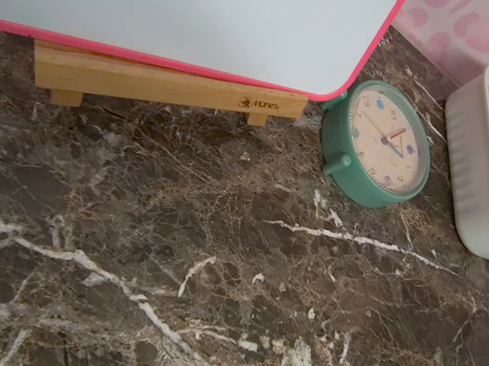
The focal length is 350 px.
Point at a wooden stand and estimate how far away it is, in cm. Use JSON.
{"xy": [74, 72], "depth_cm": 20.2}
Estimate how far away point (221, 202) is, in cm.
29.3
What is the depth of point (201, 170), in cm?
29.1
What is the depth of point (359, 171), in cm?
33.2
